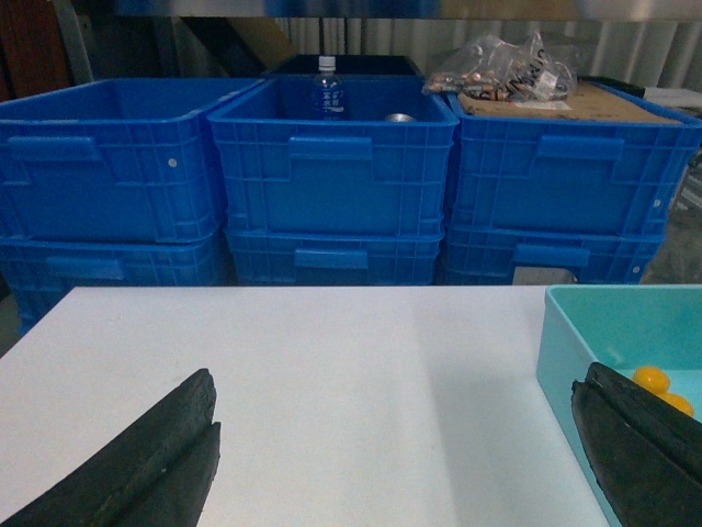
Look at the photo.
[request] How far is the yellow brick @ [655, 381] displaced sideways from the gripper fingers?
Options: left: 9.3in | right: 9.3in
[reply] right: 9.3in
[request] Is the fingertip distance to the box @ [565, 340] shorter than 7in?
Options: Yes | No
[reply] No
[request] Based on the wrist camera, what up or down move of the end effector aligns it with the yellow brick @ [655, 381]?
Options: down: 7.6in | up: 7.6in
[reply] down: 7.6in
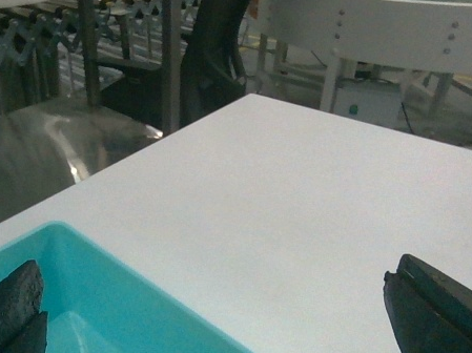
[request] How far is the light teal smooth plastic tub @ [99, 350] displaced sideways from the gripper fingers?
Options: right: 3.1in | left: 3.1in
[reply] left: 3.1in
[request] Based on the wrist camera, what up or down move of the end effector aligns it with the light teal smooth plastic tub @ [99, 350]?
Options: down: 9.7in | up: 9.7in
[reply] down: 9.7in
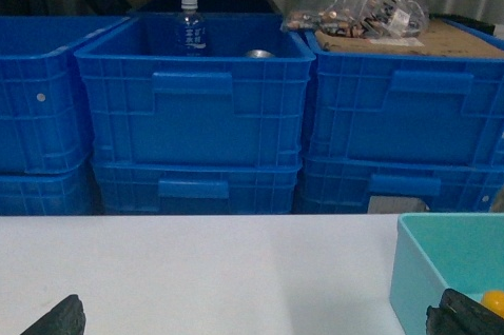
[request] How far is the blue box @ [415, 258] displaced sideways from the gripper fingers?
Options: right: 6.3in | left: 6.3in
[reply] right: 6.3in
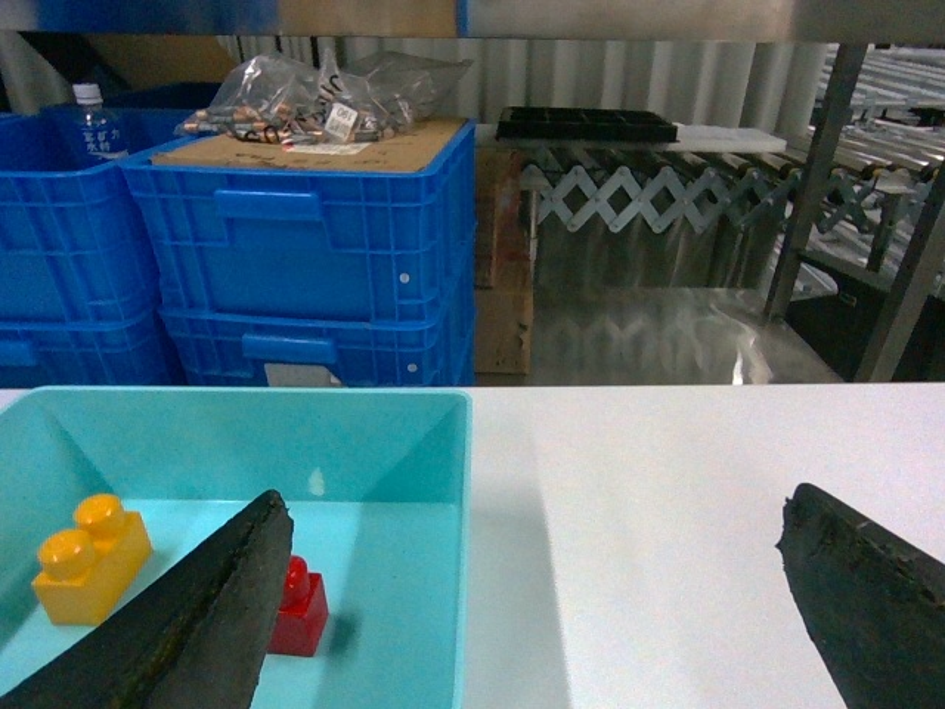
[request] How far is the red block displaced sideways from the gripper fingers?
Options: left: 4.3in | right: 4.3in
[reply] left: 4.3in
